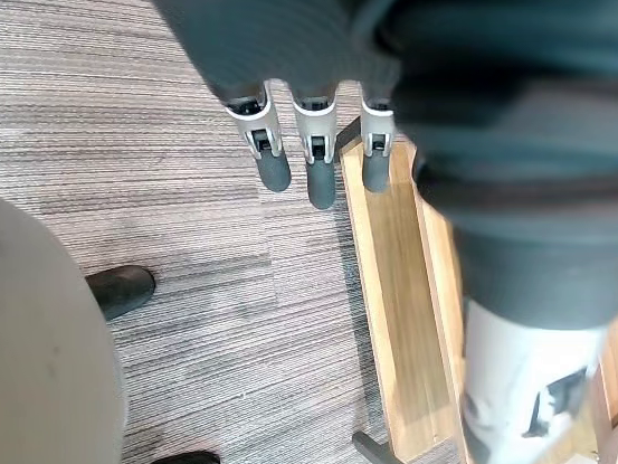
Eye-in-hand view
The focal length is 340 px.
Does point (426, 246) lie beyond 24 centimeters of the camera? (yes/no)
Yes
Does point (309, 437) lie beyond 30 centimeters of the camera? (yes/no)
Yes
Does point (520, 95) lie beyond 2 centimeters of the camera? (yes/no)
Yes
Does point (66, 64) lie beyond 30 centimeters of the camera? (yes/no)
Yes
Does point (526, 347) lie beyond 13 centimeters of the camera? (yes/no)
No
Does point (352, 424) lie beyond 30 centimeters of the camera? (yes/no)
Yes
